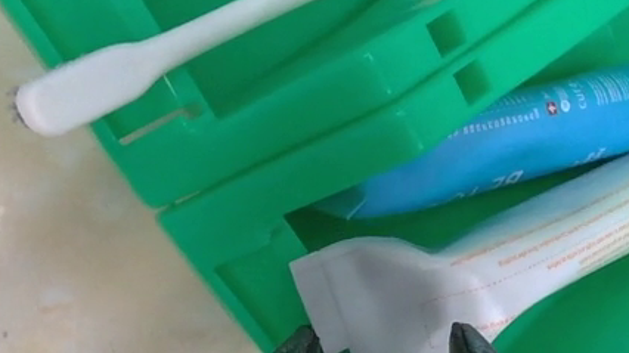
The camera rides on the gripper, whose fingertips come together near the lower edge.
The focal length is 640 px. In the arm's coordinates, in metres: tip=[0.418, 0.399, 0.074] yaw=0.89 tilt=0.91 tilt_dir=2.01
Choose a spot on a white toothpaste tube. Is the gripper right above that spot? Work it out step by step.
White toothpaste tube: at (387, 291)
Going straight down, the gripper lands at: (386, 338)
Gap right in the picture ~ -0.002 m
Gap up in the picture ~ 0.012 m
Picture right, in the arm's axes = (cos(yaw), sin(yaw)) = (cos(0.89), sin(0.89)) = (0.629, 0.777)
Picture up, in the arm's axes = (-sin(yaw), cos(yaw)) = (-0.777, 0.629)
Move = gap right * picture right + gap up * picture up = -0.002 * (0.629, 0.777) + 0.012 * (-0.777, 0.629) = (-0.011, 0.006) m
Target = tip + move = (0.418, 0.399) + (-0.011, 0.006) = (0.407, 0.405) m
Length of the move = sqrt((-0.011)**2 + 0.006**2) = 0.013 m
Lined up (within 0.02 m)? 0.013 < 0.02, so yes
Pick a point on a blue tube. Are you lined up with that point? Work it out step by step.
Blue tube: at (561, 124)
Going straight down, the gripper lands at: (386, 338)
Gap right in the picture ~ 0.064 m
Gap up in the picture ~ 0.054 m
Picture right, in the arm's axes = (cos(yaw), sin(yaw)) = (cos(0.89), sin(0.89)) = (0.629, 0.777)
Picture up, in the arm's axes = (-sin(yaw), cos(yaw)) = (-0.777, 0.629)
Move = gap right * picture right + gap up * picture up = 0.064 * (0.629, 0.777) + 0.054 * (-0.777, 0.629) = (-0.002, 0.084) m
Target = tip + move = (0.418, 0.399) + (-0.002, 0.084) = (0.416, 0.483) m
Length of the move = sqrt((-0.002)**2 + 0.084**2) = 0.084 m
Lined up (within 0.02 m)? 0.084 >= 0.02, so no
